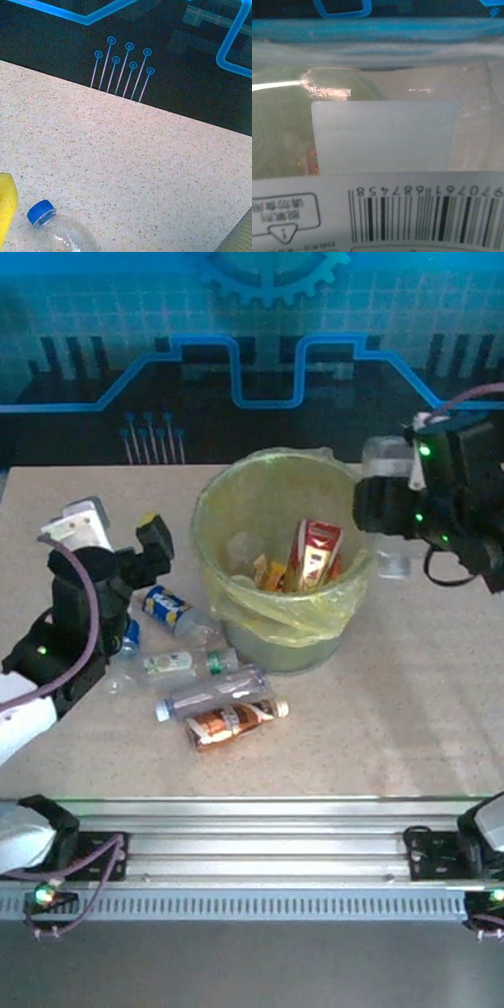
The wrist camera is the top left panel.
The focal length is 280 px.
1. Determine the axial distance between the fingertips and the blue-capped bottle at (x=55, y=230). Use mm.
142 mm
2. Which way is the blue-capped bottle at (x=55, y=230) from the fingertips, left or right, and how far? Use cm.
11.3 cm left
